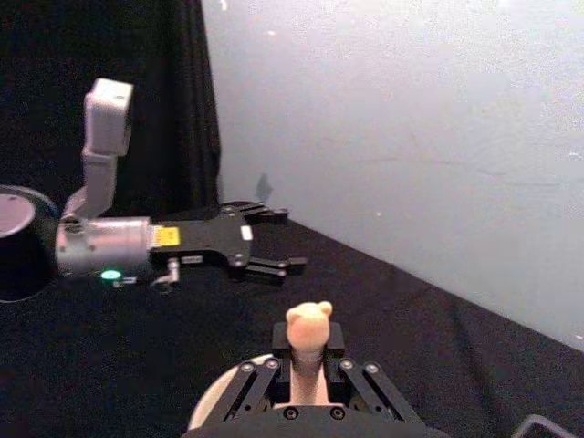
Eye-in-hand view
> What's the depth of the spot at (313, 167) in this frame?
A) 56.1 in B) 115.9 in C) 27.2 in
C) 27.2 in
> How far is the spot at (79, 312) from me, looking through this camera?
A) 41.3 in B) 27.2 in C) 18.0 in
C) 18.0 in
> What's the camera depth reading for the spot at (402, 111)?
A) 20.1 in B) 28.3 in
A) 20.1 in
